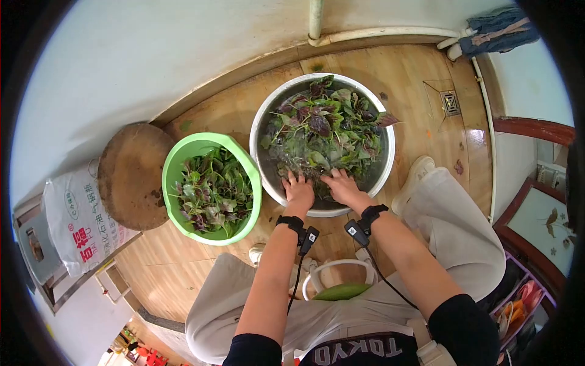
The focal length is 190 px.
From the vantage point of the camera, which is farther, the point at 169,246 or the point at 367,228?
the point at 169,246

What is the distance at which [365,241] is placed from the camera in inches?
15.02

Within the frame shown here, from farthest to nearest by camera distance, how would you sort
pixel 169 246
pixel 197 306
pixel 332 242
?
pixel 169 246 > pixel 332 242 > pixel 197 306

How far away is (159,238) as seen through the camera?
71.7 centimetres

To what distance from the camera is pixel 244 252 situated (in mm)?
682

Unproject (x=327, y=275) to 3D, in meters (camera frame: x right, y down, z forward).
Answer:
(0.124, 0.361, 0.691)

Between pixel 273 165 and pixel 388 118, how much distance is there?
0.35 meters

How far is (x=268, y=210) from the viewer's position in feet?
2.11

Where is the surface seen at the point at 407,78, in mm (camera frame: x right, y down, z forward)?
(377, -366, 481)

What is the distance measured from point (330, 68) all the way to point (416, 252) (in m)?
0.55

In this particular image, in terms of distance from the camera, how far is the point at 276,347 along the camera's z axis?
7.91 inches

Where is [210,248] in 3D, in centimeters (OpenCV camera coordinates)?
(-36.0, 26.1, 69.4)

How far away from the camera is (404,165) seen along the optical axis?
1.853 ft

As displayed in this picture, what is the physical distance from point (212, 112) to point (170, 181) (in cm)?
27.0

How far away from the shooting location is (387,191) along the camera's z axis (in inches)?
23.37

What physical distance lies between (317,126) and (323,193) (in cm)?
19.6

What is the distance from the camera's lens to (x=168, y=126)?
579mm

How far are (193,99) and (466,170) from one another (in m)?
1.05

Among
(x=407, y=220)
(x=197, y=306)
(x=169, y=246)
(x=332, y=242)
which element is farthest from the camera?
(x=169, y=246)

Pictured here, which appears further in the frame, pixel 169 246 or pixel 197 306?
pixel 169 246

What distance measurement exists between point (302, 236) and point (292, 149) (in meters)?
0.25

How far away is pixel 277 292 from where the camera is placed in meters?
0.27

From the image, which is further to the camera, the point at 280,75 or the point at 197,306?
the point at 280,75
